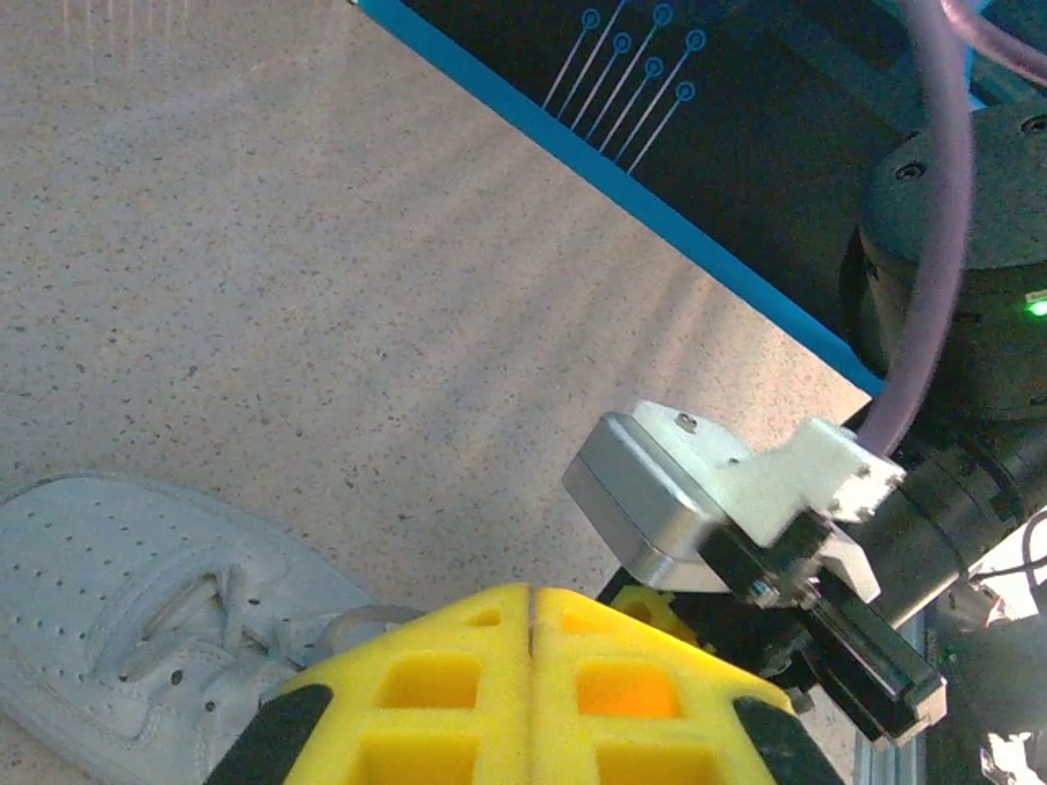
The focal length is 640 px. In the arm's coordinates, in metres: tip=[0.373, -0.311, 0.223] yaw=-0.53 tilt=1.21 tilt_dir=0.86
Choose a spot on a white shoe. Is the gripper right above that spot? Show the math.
White shoe: pixel (157, 605)
Going straight down, the gripper lands: below the image
Gap right in the image ≈ -0.062 m
Gap up in the image ≈ 0.039 m
Image right, in the arm's axes = (cos(yaw), sin(yaw)) = (cos(-0.53), sin(-0.53)) = (0.863, -0.506)
Image up, in the arm's axes = (-sin(yaw), cos(yaw)) = (0.506, 0.863)
Move = gap right * image right + gap up * image up = -0.062 * (0.863, -0.506) + 0.039 * (0.506, 0.863) = (-0.034, 0.065) m
Goal = tip + move = (0.373, -0.311) + (-0.034, 0.065) = (0.339, -0.246) m
Distance to move = sqrt((-0.034)^2 + 0.065^2) = 0.073 m
Lined up (within 0.02 m)? 0.073 >= 0.02, so no
